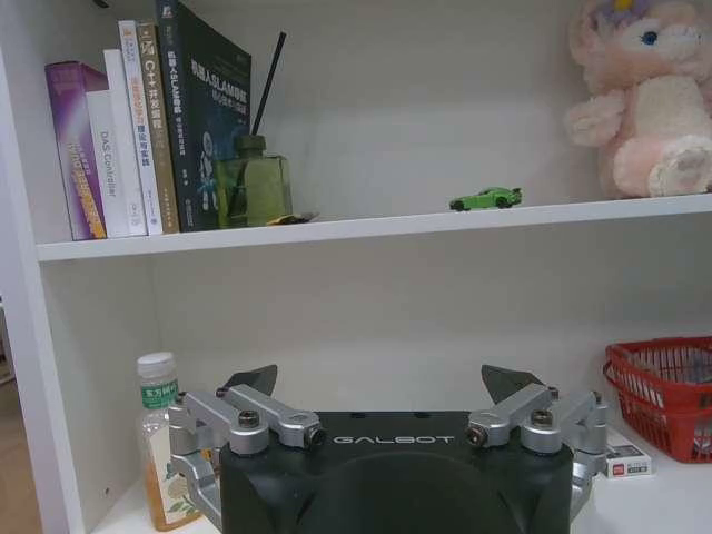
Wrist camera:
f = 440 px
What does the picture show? It shows a robot gripper in front of white shelves holding books, toys, bottles and a red basket.
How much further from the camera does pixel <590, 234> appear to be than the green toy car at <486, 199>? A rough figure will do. 19 cm
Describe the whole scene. A white shelving unit holds a row of books, a green glass bottle with a dark stick in it, a green toy car and a pink plush toy on its upper shelf. Below are a bottle with a white cap, a red basket and a small white box. A black and silver robot gripper reaches in from the bottom of the view.
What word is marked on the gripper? The gripper is marked with the word "GALBOT".
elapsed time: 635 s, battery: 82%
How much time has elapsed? 635 s
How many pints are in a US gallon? There are 8 pints in a US gallon.
